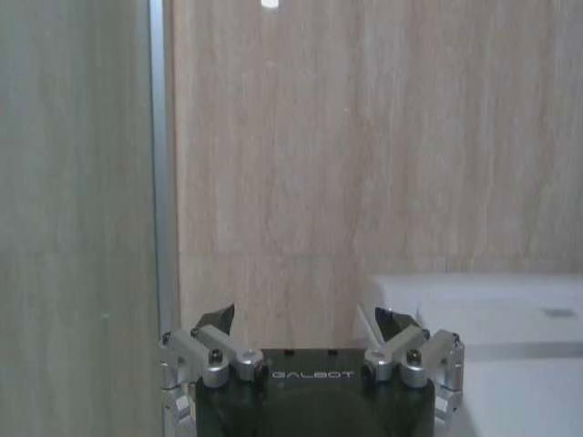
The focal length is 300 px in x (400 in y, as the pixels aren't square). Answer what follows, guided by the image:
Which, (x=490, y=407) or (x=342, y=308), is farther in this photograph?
(x=342, y=308)

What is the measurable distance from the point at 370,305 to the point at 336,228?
13.8 cm

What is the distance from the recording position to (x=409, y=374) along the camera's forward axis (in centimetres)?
12.0

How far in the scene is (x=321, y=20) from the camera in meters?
0.567

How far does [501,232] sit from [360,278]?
323 millimetres

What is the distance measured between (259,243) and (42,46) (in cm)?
47.3

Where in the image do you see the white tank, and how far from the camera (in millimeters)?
(474,305), 402 millimeters

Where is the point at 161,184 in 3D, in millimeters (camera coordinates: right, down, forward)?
(-257, -59, 560)

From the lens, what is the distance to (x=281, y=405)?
0.112m

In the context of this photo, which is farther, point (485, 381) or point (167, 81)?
point (167, 81)

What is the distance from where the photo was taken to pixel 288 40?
1.861 ft

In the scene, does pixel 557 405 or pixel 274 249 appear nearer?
pixel 557 405

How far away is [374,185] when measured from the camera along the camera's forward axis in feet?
1.988

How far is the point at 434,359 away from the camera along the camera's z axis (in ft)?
0.426

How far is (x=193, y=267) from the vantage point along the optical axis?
0.596 m

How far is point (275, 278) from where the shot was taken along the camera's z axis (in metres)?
0.607

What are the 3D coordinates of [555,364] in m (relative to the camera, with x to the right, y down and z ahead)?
(0.275, 0.110, 0.307)

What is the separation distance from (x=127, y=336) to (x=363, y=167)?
523 mm
